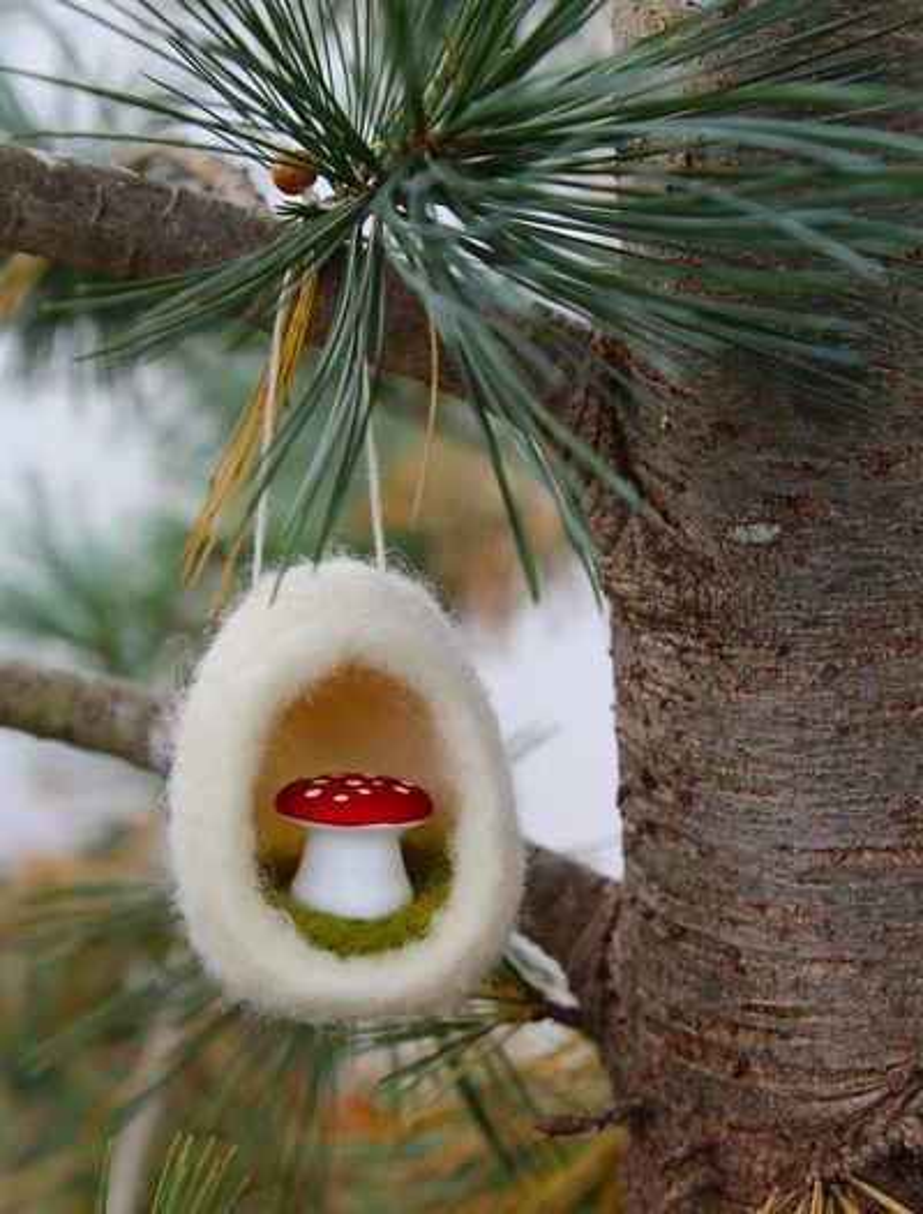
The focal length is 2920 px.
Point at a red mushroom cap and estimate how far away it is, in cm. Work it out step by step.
Position in the image: (354, 802)
Endpoints: (275, 799), (432, 804)
Apparent size = √((432 − 275)² + (804 − 799)²) = 157 px
Physical size ≈ 2.6 cm
Distance = focal length × physical size ÷ apparent size = 2920 × 2.6 ÷ 157 = 48.4 cm
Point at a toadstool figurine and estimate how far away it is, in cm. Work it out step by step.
Position in the image: (354, 841)
Endpoints: (351, 917), (354, 774)
Apparent size = √((354 − 351)² + (917 − 774)²) = 143 px
Physical size ≈ 2.3 cm
Distance = focal length × physical size ÷ apparent size = 2920 × 2.3 ÷ 143 = 47.0 cm
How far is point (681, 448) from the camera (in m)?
0.46
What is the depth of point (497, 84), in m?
0.41
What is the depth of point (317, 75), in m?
0.42
